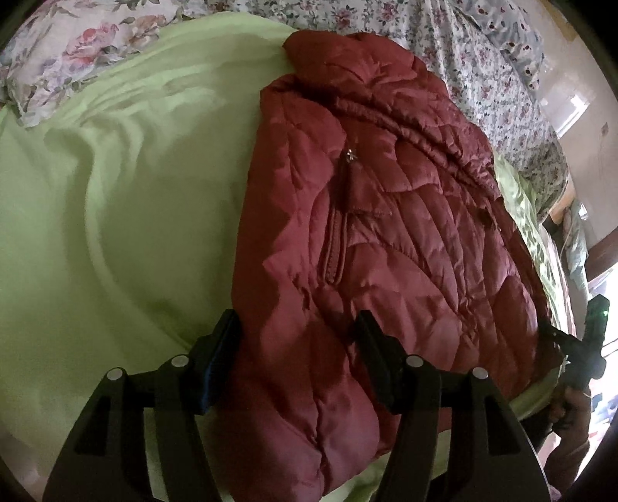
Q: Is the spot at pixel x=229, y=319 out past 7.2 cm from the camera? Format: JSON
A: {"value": true}
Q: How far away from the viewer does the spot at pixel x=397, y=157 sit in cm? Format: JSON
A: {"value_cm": 23.5}
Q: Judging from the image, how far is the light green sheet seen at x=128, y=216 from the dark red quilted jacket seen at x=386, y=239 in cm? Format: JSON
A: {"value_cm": 19.3}
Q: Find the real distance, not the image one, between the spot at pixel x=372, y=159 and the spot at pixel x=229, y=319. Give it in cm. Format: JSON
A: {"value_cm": 19.7}
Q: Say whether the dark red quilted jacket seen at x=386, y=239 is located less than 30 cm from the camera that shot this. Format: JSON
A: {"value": true}
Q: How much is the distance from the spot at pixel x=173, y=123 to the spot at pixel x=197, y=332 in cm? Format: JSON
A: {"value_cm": 18.8}
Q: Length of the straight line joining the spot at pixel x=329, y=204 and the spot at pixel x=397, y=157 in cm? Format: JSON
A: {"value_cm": 13.9}
